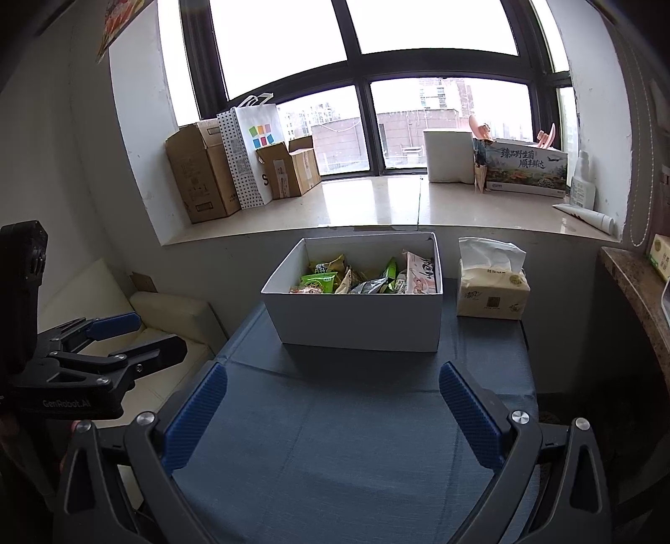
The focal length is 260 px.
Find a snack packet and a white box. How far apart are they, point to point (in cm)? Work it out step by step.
Snack packet: at (313, 280), depth ~ 51.4 cm
White box: at (356, 322), depth ~ 39.2 cm
Gap in the image plane ~ 10.1 cm
Depth gap = 51.4 - 39.2 = 12.2 cm
Straight-line distance = sqrt(gap in the image plane**2 + depth gap**2) = sqrt(10.1**2 + 12.2**2) = 15.8 cm
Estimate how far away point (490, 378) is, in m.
0.319
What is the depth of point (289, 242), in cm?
63.4
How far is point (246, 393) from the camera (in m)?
0.393
